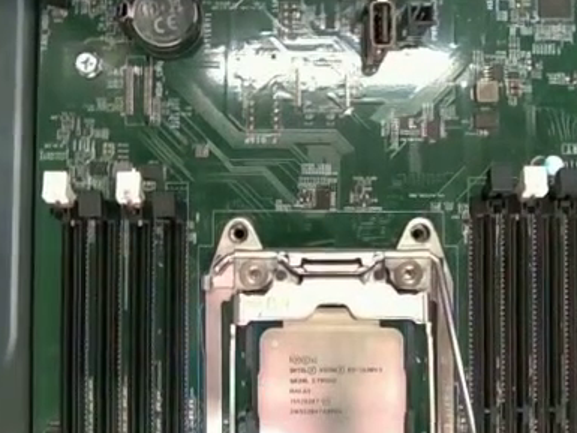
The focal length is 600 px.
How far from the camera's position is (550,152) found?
18.4 centimetres

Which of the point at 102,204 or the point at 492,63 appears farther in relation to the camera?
the point at 492,63

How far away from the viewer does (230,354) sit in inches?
6.87

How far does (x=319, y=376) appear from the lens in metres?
0.171

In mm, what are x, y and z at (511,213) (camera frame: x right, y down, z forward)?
(67, -1, 176)

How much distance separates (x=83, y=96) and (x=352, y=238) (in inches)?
3.68

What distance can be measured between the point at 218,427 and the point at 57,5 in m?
0.138

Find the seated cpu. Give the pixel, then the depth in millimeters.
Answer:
[331, 388], 171 millimeters

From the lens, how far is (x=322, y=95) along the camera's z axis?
0.185m

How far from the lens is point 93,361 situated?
17.7 cm

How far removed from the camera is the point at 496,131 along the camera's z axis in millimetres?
185

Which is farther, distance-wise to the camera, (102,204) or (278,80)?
(278,80)

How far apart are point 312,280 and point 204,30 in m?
0.084

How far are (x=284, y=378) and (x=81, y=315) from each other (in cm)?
6.3

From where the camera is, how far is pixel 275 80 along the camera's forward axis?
7.28 inches

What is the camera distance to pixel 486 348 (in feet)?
0.583

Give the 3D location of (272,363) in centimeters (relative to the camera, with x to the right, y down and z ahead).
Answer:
(-0.5, 4.3, 17.2)
